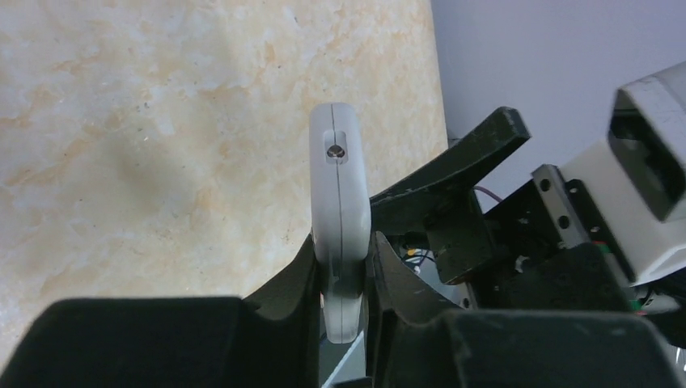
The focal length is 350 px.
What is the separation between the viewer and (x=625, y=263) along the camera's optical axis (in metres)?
0.140

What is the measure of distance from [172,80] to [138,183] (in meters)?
0.085

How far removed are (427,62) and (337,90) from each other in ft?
0.929

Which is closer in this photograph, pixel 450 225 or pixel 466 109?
pixel 450 225

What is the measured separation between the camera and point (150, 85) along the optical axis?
10.35 inches

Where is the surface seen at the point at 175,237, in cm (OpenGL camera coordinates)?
(-14.3, -3.6, -28.7)

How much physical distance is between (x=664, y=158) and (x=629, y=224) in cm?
3.7

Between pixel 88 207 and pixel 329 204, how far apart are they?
0.218m

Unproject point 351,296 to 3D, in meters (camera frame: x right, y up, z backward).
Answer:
(0.001, -0.036, -0.123)

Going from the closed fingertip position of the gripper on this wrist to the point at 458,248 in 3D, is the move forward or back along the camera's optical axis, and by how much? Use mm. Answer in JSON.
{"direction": "forward", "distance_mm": 55}

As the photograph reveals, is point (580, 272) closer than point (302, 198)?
Yes

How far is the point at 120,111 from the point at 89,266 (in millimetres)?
111

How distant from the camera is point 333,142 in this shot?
112mm

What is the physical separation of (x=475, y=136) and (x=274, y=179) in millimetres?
238

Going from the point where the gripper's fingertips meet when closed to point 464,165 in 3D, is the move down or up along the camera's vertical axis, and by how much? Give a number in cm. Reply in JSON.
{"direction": "up", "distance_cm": 3.4}

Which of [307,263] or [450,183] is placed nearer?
[307,263]

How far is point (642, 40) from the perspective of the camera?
1.811ft

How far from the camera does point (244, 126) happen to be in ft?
1.097

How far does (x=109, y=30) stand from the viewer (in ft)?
0.782

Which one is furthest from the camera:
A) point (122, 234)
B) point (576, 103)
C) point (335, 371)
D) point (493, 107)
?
point (493, 107)

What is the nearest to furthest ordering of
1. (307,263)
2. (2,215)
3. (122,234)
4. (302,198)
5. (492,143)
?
(307,263) < (492,143) < (2,215) < (122,234) < (302,198)

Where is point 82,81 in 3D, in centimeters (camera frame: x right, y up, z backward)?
(-17.6, 7.5, -22.8)

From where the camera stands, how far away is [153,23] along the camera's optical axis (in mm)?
260

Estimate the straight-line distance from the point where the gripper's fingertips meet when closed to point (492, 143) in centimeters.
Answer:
8.7

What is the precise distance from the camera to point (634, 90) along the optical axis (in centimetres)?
11.6

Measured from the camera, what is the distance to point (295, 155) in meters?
0.391

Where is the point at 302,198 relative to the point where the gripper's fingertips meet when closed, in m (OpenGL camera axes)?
(-0.054, 0.014, -0.257)
